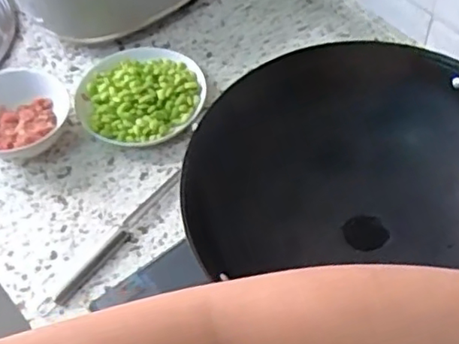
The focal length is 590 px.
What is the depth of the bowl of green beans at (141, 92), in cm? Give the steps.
Edges: (74, 98), (207, 98)
Real span ~ 17.8 cm
Span in the image = 207 - 74 = 133 px
Distance from the camera = focal length * real span / span in the image = 590 * 17.8 / 133 = 79.0 cm
